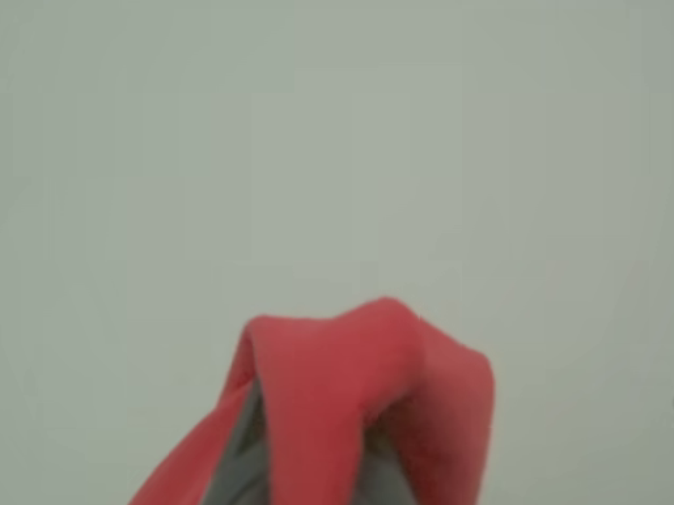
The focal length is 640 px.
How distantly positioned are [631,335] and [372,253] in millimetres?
180

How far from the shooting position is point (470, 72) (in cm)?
43.6

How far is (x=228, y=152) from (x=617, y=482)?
352 millimetres

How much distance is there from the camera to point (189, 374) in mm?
452

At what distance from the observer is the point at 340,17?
1.446ft

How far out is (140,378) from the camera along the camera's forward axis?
0.46 meters

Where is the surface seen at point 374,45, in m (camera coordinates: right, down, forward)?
(0.024, -0.134, 0.440)

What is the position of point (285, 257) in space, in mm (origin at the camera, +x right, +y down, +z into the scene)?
(-35, 4, 445)

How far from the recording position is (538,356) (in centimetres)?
43.6

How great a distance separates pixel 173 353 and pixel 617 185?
12.61 inches

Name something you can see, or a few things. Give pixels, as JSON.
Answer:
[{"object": "red garment", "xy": [374, 364]}]

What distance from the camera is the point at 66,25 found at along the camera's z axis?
454mm

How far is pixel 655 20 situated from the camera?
428 millimetres

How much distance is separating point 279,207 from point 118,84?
0.463 feet

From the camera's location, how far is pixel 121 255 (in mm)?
452
